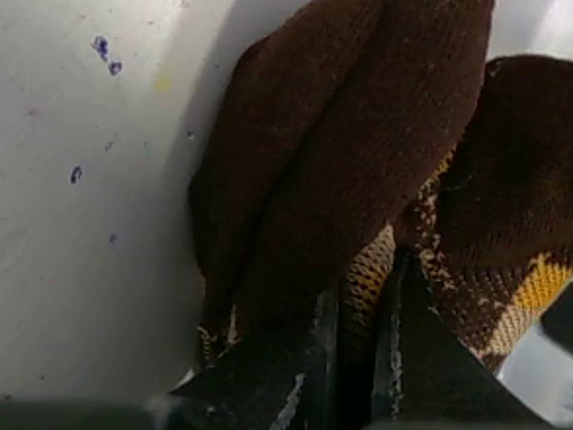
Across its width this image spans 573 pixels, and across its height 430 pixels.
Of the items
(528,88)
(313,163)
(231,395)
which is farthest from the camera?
(528,88)

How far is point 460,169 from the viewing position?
0.143m

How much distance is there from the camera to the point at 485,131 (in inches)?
5.58

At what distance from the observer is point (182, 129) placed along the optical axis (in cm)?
12.0

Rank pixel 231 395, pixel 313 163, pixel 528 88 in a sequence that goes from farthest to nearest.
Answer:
pixel 528 88 → pixel 313 163 → pixel 231 395

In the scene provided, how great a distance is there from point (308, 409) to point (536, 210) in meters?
0.080

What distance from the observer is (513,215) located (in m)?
0.141

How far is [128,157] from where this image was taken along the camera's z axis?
0.369 ft

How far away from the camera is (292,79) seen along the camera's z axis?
116 millimetres

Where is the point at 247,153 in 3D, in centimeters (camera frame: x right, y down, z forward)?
(-0.6, -0.9, 11.7)

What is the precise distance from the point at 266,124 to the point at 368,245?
0.024 metres

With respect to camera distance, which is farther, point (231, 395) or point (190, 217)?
point (190, 217)

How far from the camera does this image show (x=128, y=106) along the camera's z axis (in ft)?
0.357

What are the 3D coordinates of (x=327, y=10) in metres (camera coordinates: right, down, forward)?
(0.006, -0.032, 0.117)

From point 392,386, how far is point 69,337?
0.173ft

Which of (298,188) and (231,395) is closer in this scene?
(231,395)

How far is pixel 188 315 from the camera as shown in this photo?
5.40 inches

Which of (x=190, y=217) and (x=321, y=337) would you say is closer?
(x=321, y=337)

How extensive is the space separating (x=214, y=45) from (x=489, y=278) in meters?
0.069

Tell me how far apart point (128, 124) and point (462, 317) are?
0.074 meters

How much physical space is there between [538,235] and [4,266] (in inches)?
3.66

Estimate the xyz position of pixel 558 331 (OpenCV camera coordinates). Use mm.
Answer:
(71, 31, 193)

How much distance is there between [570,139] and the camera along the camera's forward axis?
136mm
